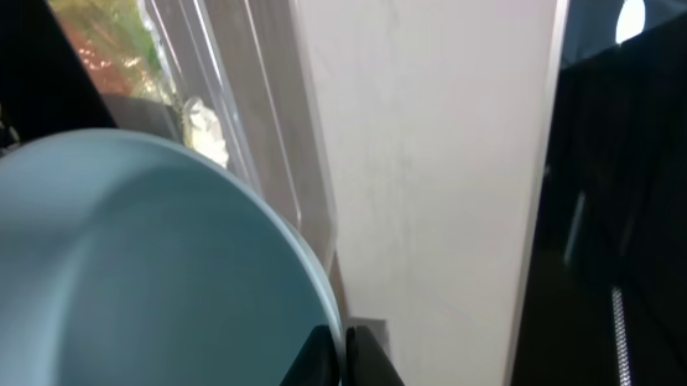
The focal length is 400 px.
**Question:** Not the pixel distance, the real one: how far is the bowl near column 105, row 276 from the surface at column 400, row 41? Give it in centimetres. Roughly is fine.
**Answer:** ~52 centimetres

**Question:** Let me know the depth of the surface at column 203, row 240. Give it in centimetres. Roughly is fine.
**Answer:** Around 13 centimetres.

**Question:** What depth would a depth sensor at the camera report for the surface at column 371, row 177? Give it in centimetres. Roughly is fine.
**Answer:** I'd say 70 centimetres.

